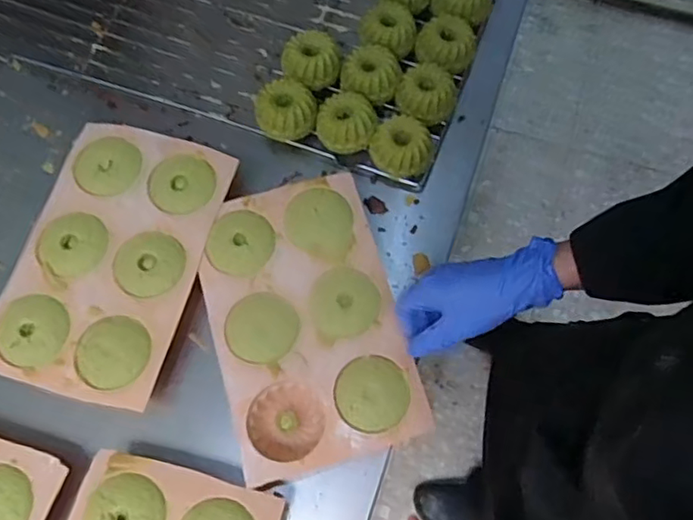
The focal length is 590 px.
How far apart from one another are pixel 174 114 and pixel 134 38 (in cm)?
11.2

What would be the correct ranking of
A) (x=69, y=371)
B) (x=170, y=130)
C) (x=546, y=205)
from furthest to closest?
(x=546, y=205), (x=170, y=130), (x=69, y=371)

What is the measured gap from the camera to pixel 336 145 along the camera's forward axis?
0.627 m

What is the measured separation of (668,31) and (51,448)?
175.2 centimetres

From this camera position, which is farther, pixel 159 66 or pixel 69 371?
pixel 159 66

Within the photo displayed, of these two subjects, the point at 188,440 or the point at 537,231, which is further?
the point at 537,231

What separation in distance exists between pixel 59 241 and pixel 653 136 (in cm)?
143.4

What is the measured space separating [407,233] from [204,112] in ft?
0.876

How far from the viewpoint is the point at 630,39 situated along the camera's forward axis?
5.202ft

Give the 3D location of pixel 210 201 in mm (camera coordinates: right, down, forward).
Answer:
(-139, -60, 616)

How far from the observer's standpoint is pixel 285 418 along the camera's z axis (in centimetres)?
54.1

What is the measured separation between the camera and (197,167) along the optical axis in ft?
2.048

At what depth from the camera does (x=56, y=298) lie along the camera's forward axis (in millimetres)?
584

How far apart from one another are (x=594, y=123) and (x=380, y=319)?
3.935 ft

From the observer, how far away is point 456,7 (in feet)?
2.206

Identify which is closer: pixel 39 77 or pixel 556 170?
pixel 39 77

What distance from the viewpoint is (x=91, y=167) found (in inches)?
24.67

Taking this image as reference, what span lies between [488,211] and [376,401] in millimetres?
981

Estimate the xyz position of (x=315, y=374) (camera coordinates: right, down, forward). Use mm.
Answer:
(-29, 108, 559)

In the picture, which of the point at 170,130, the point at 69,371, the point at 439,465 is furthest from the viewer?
the point at 439,465

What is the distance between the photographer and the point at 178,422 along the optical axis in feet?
1.891

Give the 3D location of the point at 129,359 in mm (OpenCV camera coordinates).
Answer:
(-201, 92, 560)

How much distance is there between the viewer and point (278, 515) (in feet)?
1.680
